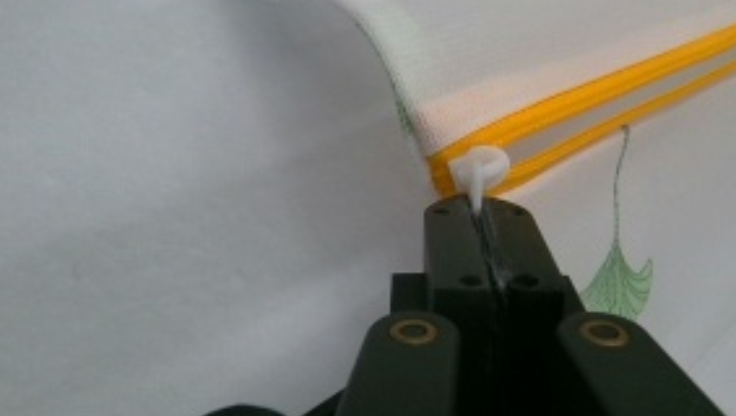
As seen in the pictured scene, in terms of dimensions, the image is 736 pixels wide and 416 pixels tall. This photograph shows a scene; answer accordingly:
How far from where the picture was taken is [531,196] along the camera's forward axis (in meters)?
0.163

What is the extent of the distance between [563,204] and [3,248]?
0.463 ft

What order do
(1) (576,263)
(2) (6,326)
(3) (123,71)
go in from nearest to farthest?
(2) (6,326) → (3) (123,71) → (1) (576,263)

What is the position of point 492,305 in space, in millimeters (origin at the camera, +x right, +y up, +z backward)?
(18, -14, -81)

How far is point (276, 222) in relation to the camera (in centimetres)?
14.0

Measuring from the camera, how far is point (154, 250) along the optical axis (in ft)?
0.418

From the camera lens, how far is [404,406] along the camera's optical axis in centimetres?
6.0

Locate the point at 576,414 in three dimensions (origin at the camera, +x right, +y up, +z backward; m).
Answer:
(0.025, -0.025, -0.065)

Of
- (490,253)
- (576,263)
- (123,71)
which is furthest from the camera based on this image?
(576,263)

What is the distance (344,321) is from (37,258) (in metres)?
0.066

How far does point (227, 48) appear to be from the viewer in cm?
14.7

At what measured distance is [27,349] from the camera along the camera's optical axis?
114mm

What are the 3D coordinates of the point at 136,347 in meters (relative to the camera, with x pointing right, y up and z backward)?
(-0.048, -0.029, -0.121)

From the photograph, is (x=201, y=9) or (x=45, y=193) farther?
(x=201, y=9)

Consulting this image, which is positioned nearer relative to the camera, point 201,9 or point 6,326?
point 6,326

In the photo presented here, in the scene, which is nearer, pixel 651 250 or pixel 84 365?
pixel 84 365

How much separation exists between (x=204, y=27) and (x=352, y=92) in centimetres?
4.0

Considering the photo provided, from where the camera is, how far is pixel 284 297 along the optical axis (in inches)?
5.33

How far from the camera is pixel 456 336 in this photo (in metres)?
0.072

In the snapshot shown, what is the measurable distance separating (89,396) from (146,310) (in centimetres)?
2.0

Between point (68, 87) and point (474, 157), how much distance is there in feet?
0.297

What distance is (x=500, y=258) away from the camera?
90 millimetres

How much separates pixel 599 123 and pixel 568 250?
0.139 feet
